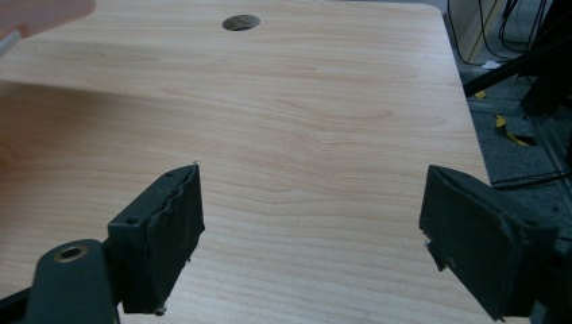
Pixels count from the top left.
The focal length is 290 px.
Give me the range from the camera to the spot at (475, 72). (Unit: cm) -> 135.3 centimeters
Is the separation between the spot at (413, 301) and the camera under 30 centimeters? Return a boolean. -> true
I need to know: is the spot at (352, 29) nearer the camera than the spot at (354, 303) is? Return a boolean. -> false
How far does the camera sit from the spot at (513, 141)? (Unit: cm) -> 105.5 centimeters
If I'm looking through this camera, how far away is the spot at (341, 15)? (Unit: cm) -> 37.8 centimeters
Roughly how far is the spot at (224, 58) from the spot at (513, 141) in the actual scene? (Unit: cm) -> 116.1 centimeters
